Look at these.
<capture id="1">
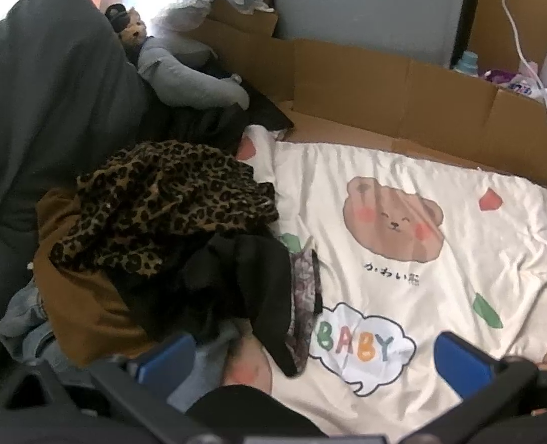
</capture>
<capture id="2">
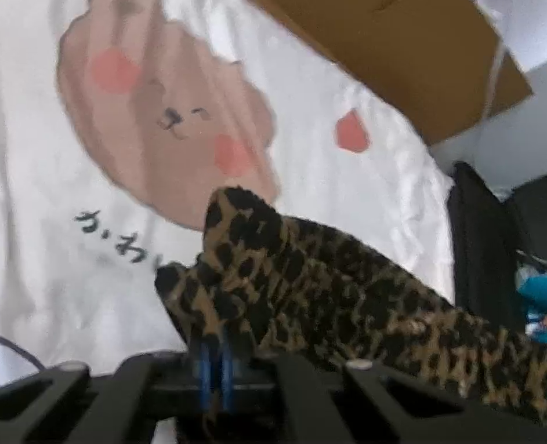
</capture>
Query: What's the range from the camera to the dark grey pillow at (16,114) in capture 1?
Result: approx. 0.497 m
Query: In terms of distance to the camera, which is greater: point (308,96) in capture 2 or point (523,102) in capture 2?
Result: point (523,102) in capture 2
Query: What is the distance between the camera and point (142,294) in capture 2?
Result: approx. 0.251 m
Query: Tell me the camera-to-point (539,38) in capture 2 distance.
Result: approx. 0.531 m
